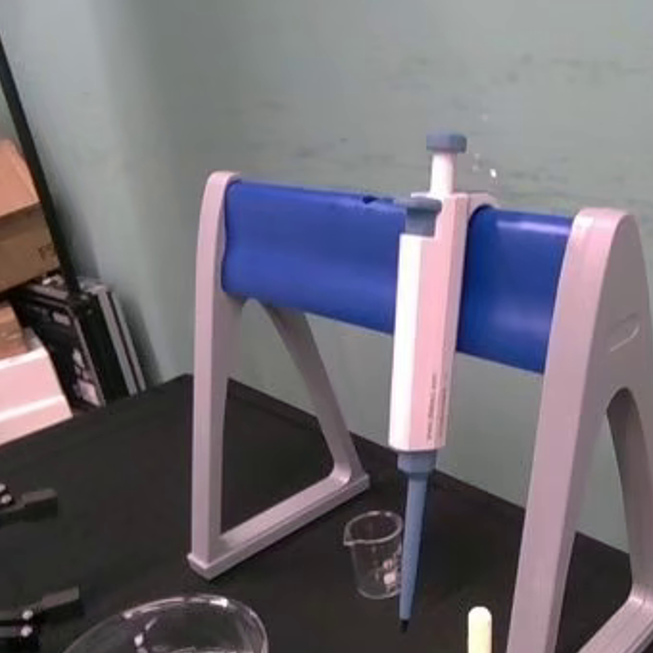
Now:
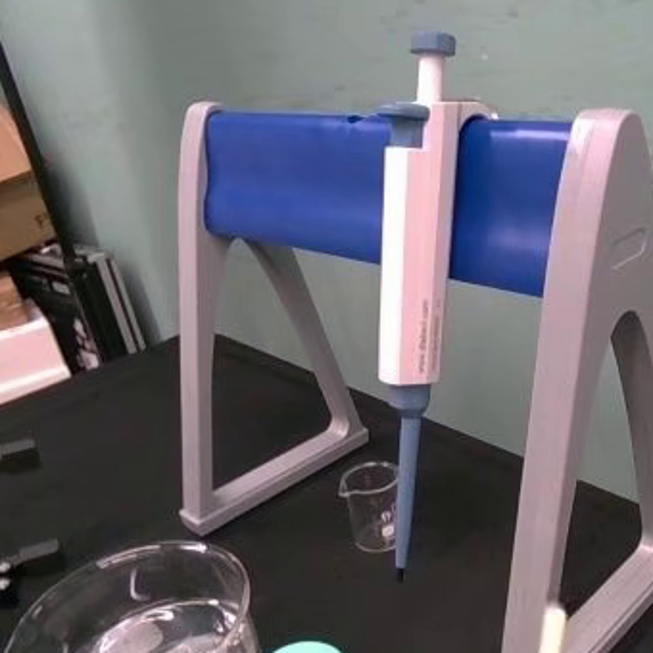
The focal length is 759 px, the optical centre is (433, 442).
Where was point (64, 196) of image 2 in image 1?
[67, 229]
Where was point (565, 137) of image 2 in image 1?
[566, 232]
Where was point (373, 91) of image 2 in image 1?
[376, 146]
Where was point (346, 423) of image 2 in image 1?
[348, 469]
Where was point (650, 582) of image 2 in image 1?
[640, 632]
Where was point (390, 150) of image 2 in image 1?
[405, 238]
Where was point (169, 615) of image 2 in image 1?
out of view
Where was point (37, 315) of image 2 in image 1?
[36, 345]
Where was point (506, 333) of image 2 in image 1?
[501, 377]
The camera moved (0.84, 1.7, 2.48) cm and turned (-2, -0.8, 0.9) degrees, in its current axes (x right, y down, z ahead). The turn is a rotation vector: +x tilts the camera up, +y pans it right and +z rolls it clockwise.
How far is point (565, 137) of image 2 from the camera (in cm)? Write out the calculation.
Match in image 1: (566, 232)
Lens distortion: small
Without the rotation = (566, 232) rotated by (2, 0.8, -0.9) degrees = (575, 200)
Disparity in y = 200 - 137 = 63 px
Pixels from centre = 200 - 442 = -242 px
Depth = (focal length × move down - pixels from centre × move ahead) / disparity = (759 × 1.7 - (-242) × 2.48) / 63 = (1290.3 - (-600.16)) / 63 = 1890.46 / 63 = 30.0 cm
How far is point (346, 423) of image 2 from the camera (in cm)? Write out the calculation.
Match in image 1: (348, 469)
Lens distortion: small
Without the rotation = (348, 469) rotated by (2, 0.8, -0.9) degrees = (359, 444)
Disparity in y = 444 - 423 = 21 px
Pixels from centre = 444 - 442 = 2 px
Depth = (focal length × move down - pixels from centre × move ahead) / disparity = (759 × 1.7 - 2 × 2.48) / 21 = (1290.3 - 4.96) / 21 = 1285.34 / 21 = 61.2 cm
